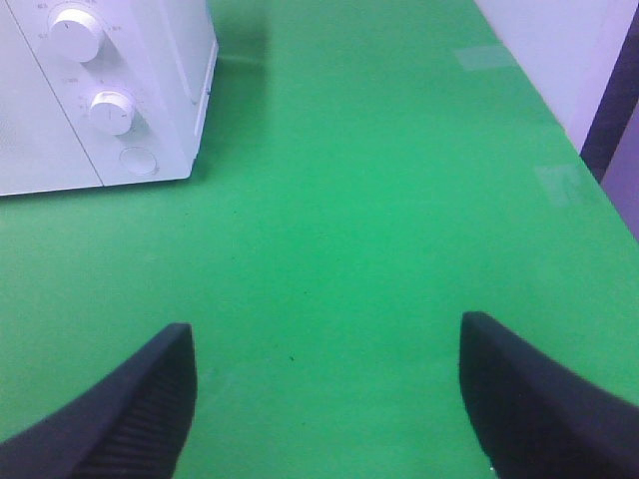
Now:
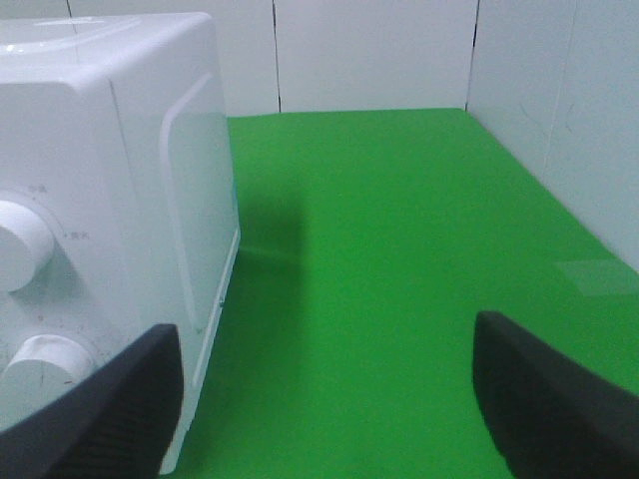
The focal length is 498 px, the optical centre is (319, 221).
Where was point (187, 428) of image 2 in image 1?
[195, 160]
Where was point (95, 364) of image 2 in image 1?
[135, 108]
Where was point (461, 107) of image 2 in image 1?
out of view
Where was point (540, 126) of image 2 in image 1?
out of view
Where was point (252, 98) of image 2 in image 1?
out of view
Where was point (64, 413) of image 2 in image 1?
on the gripper
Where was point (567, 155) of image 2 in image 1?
out of view
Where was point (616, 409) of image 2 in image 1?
on the gripper
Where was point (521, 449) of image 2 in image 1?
on the gripper
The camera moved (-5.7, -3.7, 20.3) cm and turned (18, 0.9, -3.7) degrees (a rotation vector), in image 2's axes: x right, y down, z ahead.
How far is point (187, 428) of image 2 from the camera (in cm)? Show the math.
Same point in image 1: (195, 160)
Lens distortion: small
With the camera's turn undone = (195, 160) rotated by (-18, -0.9, 3.7) degrees = (185, 310)
Parallax in y = 310 - 428 = -118 px
Pixels from centre = 310 - 221 = 89 px
Depth = (focal length · move down - pixels from centre · move ahead) / parallax = (498 · (-3.7) - 89 · 20.3) / (-118) = (-1842.6 - 1806.7) / (-118) = -3649.3 / (-118) = 30.9 cm
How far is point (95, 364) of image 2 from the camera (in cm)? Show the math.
Same point in image 1: (135, 108)
Lens distortion: small
With the camera's turn undone = (135, 108) rotated by (-18, -0.9, 3.7) degrees = (133, 255)
Parallax in y = 255 - 364 = -109 px
Pixels from centre = 255 - 221 = 34 px
Depth = (focal length · move down - pixels from centre · move ahead) / parallax = (498 · (-3.7) - 34 · 20.3) / (-109) = (-1842.6 - 690.2) / (-109) = -2532.8 / (-109) = 23.2 cm
